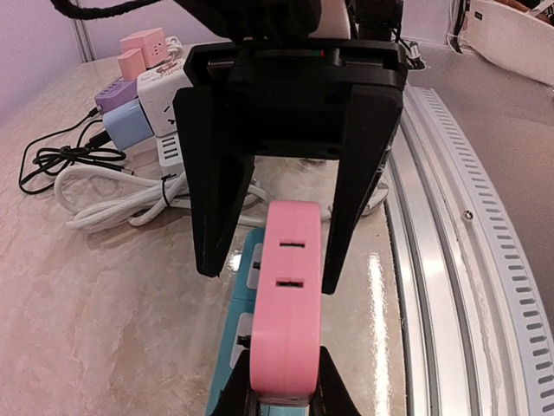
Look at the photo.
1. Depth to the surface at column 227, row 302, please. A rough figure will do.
approximately 20 cm
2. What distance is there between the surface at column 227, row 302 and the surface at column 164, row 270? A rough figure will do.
approximately 6 cm
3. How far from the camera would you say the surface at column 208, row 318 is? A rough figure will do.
approximately 19 cm
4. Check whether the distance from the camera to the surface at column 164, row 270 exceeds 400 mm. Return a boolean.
false
